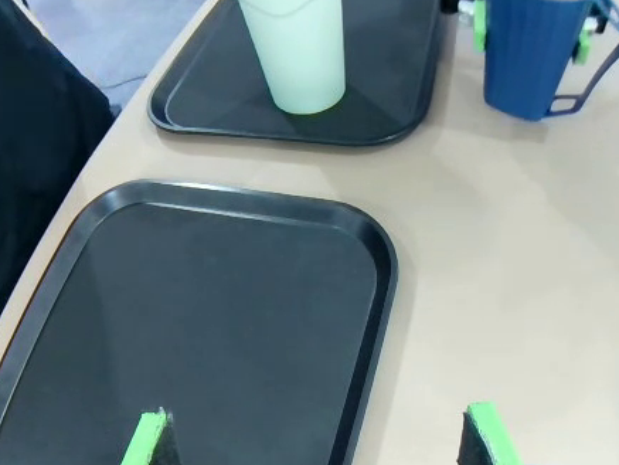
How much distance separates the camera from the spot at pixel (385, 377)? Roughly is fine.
The camera sees the spot at pixel (385, 377) at a depth of 30 cm.
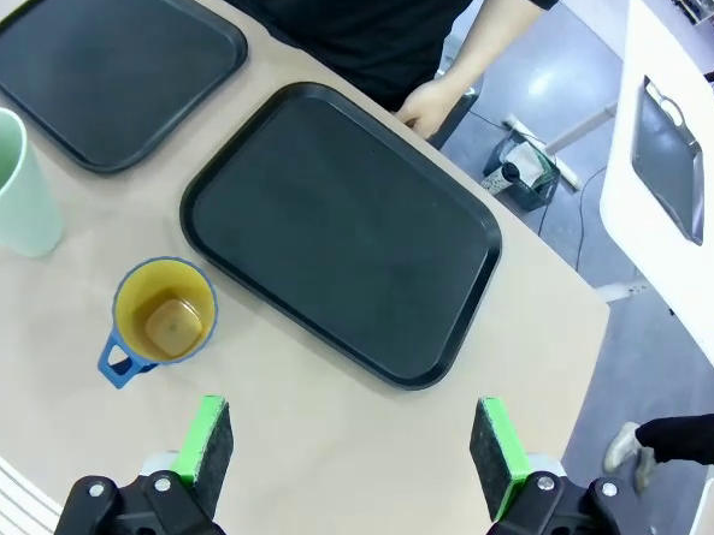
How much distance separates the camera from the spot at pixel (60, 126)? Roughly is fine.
The camera sees the spot at pixel (60, 126) at a depth of 39 cm.
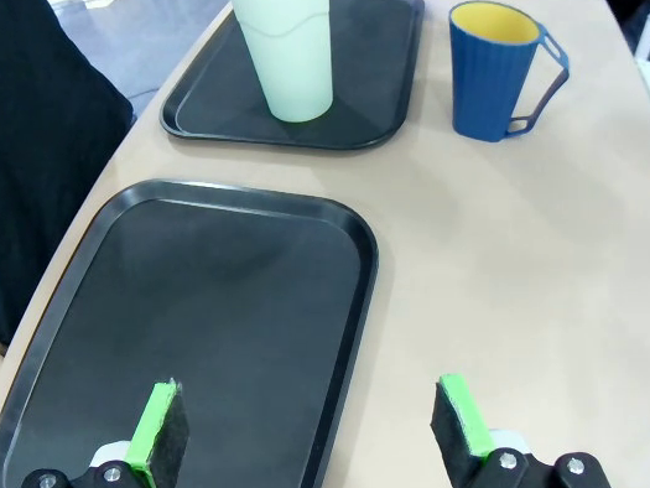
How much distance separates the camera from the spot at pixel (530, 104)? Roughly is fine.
The camera sees the spot at pixel (530, 104) at a depth of 43 cm.
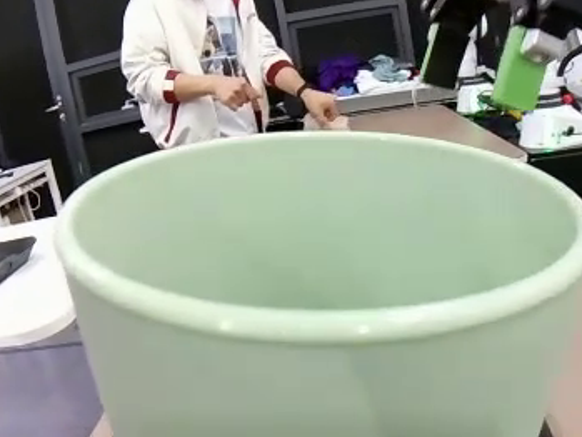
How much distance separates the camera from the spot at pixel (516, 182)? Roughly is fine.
The camera sees the spot at pixel (516, 182) at a depth of 11 cm.
